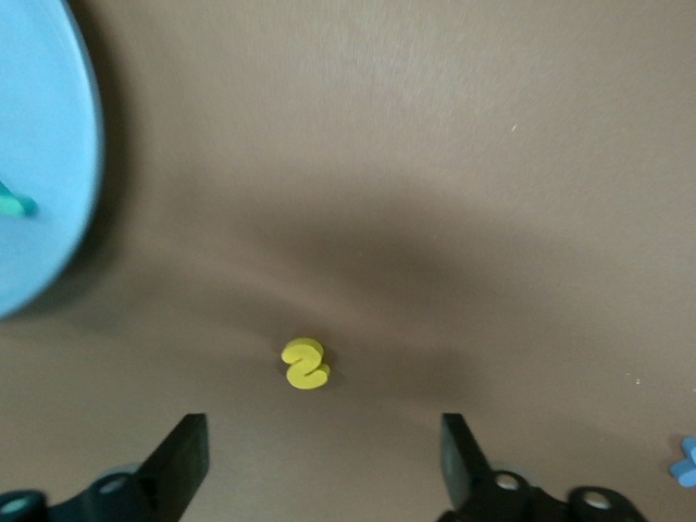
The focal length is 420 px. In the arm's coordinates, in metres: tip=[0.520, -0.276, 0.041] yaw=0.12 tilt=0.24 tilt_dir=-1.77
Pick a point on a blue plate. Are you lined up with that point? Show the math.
Blue plate: pixel (51, 144)
Going straight down, the gripper lands at: (338, 359)
Offset right in the image: about -0.121 m
Offset up in the image: about 0.106 m
Image right, in the arm's axes = (cos(yaw), sin(yaw)) = (cos(0.12), sin(0.12)) = (0.993, 0.120)
Image up, in the arm's axes = (-sin(yaw), cos(yaw)) = (-0.120, 0.993)
Move = offset right * image right + offset up * image up = -0.121 * (0.993, 0.120) + 0.106 * (-0.120, 0.993) = (-0.133, 0.091) m
New position = tip + move = (0.520, -0.276) + (-0.133, 0.091) = (0.387, -0.185) m
Length of the move = sqrt((-0.133)^2 + 0.091^2) = 0.161 m
Lined up (within 0.02 m)? 0.161 >= 0.02, so no
